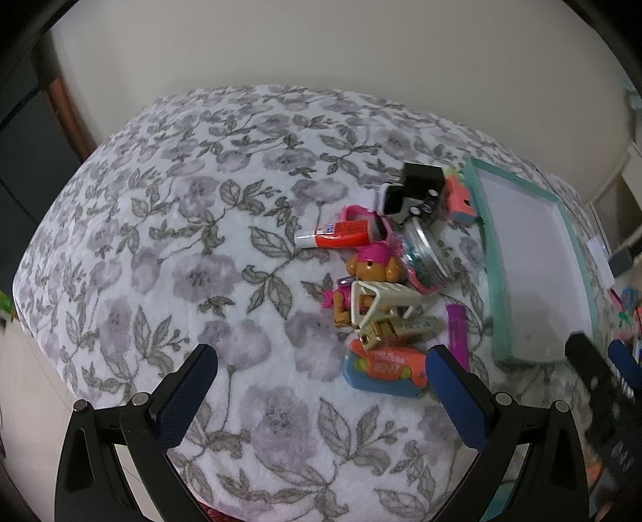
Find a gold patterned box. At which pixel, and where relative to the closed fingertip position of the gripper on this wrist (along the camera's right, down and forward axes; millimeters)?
(401, 328), offset (62, 5, 45)

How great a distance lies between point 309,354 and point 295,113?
0.404 meters

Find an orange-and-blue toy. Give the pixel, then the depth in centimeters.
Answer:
[385, 368], 18.1 centimeters

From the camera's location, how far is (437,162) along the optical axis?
0.323m

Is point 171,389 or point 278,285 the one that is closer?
point 171,389

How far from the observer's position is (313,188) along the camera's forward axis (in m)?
0.289

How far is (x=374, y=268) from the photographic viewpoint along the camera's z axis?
20.7cm

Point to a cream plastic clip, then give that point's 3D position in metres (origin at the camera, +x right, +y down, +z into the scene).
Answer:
[380, 300], at (0.044, 0.017, 0.172)

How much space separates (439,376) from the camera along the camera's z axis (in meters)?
0.093

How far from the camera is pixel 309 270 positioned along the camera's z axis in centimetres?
24.0

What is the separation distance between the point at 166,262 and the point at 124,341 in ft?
0.340

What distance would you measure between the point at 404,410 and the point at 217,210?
11.48 inches

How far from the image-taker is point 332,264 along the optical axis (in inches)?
9.59

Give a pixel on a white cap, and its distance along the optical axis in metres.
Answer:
[305,239], 0.239 metres

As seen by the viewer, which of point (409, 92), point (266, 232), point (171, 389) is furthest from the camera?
point (409, 92)

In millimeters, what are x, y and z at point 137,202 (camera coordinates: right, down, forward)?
(-272, -109, 283)

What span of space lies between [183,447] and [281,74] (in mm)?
701

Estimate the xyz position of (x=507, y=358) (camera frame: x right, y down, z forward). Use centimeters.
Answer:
(17.9, 7.8, 17.5)

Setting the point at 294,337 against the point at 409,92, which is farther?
the point at 409,92

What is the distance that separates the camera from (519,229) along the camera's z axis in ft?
0.897

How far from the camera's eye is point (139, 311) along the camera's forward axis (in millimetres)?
214
